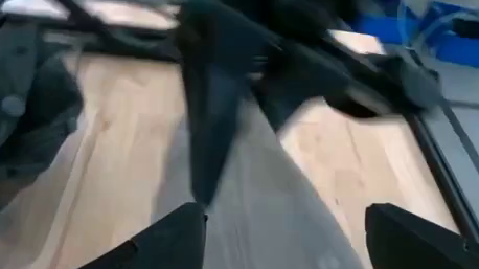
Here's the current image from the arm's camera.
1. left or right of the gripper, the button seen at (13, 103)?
Left for the button seen at (13, 103).
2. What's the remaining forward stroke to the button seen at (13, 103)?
The button seen at (13, 103): 6.9 in.
